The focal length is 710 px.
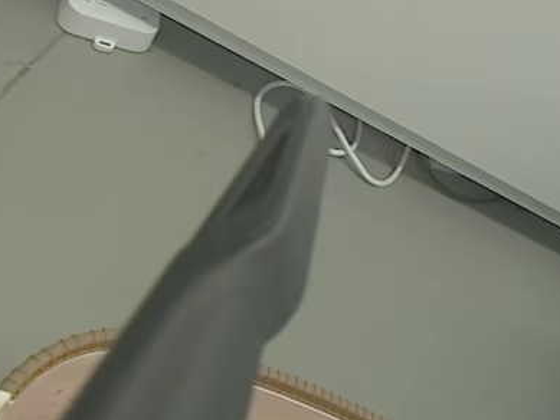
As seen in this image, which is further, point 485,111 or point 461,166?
point 461,166

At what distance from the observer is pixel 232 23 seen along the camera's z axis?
0.754 m

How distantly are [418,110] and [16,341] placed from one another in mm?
429

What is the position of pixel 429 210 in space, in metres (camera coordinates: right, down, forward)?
(0.180, 0.004, 0.869)

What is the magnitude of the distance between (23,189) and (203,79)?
0.769ft

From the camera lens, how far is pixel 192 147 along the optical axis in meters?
0.767

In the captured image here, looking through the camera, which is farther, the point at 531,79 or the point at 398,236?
the point at 398,236

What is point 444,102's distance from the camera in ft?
2.516

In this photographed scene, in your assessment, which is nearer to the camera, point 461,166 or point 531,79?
point 531,79

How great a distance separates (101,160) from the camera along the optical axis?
0.714 meters

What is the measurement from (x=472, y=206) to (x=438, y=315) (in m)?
0.188

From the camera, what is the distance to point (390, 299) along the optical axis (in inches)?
30.36

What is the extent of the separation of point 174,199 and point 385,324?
0.793 ft

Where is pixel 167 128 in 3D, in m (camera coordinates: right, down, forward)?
(-0.110, -0.084, 0.767)

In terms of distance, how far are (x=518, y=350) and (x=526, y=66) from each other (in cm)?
33.0

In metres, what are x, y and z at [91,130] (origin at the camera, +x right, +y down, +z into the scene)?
(-0.171, -0.078, 0.727)

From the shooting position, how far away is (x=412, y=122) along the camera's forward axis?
2.624 ft

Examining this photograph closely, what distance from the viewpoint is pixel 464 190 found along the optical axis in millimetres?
910

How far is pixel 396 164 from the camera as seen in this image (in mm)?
887

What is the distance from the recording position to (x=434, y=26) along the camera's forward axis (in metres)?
0.696

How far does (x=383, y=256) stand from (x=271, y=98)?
0.747ft
